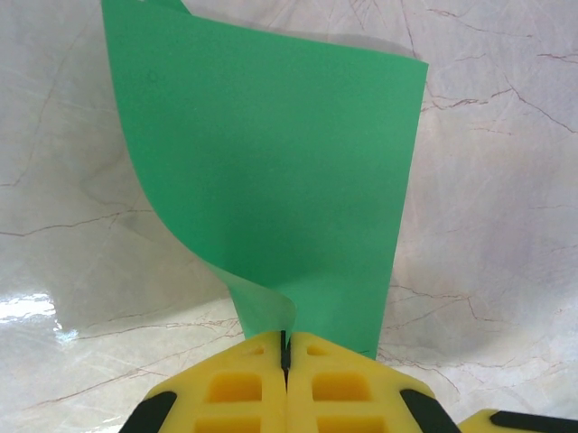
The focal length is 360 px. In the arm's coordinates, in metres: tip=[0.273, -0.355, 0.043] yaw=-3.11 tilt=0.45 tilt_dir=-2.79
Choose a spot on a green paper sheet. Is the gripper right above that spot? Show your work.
Green paper sheet: pixel (269, 142)
Where the gripper would land: (256, 308)
Offset right in the picture ≈ 0.005 m
Offset up in the picture ≈ 0.052 m
Picture right, in the arm's axes = (cos(yaw), sin(yaw)) = (cos(-3.11), sin(-3.11)) = (-1.000, -0.032)
Picture up, in the arm's axes = (-sin(yaw), cos(yaw)) = (0.032, -1.000)
Move = offset right * picture right + offset up * picture up = 0.005 * (-1.000, -0.032) + 0.052 * (0.032, -1.000) = (-0.003, -0.052) m
Goal = tip + move = (0.273, -0.355) + (-0.003, -0.052) = (0.270, -0.407) m
Length of the move = sqrt((-0.003)^2 + (-0.052)^2) = 0.052 m
Lined up (within 0.02 m)? 0.052 >= 0.02, so no
